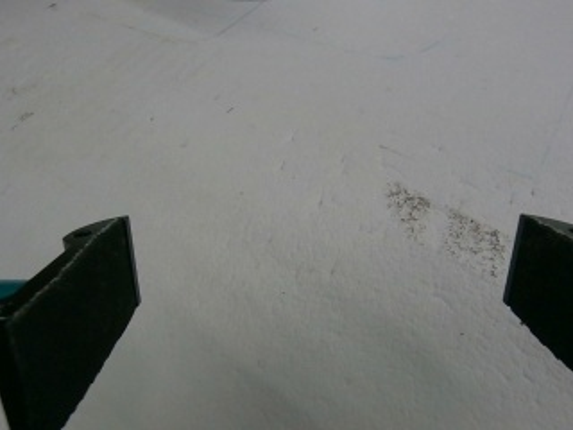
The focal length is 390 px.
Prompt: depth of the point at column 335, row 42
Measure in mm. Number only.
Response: 236

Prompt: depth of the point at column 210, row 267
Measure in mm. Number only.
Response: 155

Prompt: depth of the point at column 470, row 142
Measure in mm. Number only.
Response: 179

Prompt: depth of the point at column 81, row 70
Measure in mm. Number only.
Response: 250

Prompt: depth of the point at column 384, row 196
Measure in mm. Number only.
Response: 167

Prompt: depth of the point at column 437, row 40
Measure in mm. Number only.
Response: 227

